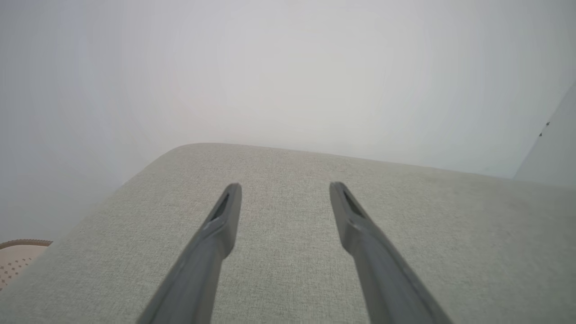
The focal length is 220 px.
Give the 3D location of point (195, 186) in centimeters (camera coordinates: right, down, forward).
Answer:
(-15.3, 5.4, 37.7)

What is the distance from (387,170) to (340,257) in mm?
274

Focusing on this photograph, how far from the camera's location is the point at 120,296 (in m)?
0.213

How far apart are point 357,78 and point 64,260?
26.48 inches

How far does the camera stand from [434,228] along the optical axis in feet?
1.017

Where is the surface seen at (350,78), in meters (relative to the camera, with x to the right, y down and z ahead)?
(0.176, -0.208, 0.614)

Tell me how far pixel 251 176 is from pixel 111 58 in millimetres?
568

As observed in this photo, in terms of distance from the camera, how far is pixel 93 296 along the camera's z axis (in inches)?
8.34

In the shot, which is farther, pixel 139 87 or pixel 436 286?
pixel 139 87

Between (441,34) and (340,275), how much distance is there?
631 mm

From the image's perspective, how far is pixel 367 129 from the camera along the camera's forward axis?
676 mm

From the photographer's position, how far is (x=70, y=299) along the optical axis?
20.9 centimetres

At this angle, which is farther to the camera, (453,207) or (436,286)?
(453,207)

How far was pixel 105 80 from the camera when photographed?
64.1 centimetres

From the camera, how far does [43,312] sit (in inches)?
7.74

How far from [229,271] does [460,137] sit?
75.2cm

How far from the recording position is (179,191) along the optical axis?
14.29 inches

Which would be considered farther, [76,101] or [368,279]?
[76,101]

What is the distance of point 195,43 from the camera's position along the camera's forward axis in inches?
23.31

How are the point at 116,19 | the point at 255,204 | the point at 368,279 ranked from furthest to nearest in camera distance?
the point at 116,19 → the point at 255,204 → the point at 368,279

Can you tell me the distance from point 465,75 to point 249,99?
23.75 inches

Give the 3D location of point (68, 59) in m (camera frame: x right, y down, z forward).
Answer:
(-0.625, -0.273, 0.613)

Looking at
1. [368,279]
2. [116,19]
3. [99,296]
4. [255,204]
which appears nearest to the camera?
[368,279]
